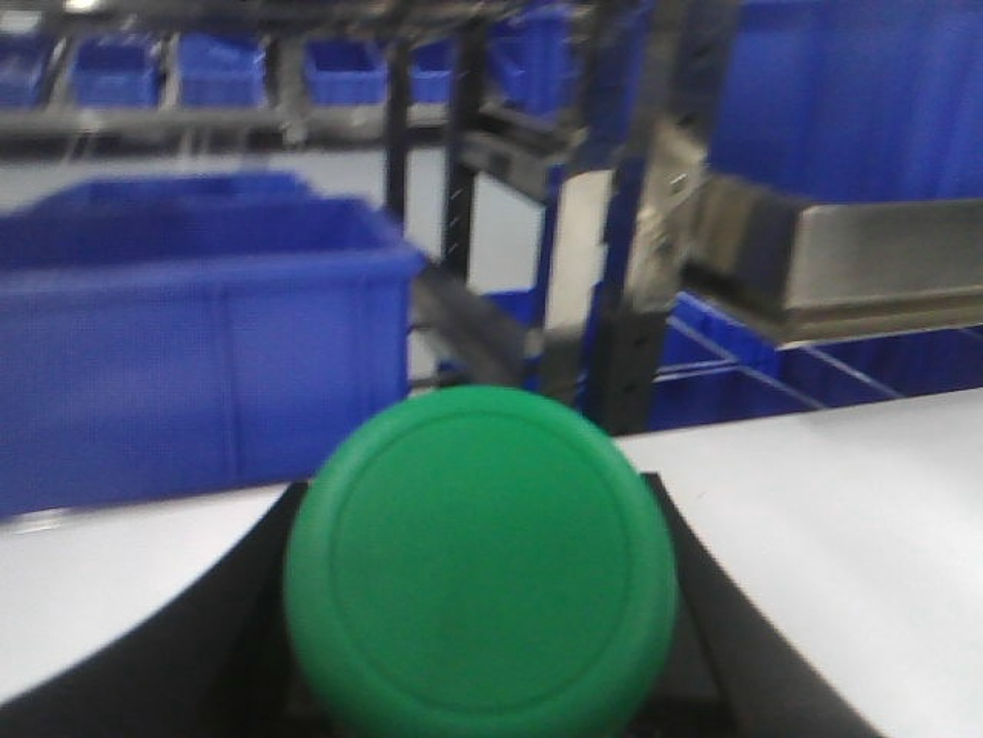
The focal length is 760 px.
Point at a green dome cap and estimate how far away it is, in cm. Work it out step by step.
Location: (481, 566)
Endpoints: (286, 561), (675, 561)
Span in pixels = 675 - 286 = 389 px
Physical span: about 4.0 cm
Depth = focal length * physical span / span in pixels = 760 * 4.0 / 389 = 7.8 cm
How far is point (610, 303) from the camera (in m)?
0.668
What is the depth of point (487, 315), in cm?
91.8
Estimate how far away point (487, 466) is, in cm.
8.4
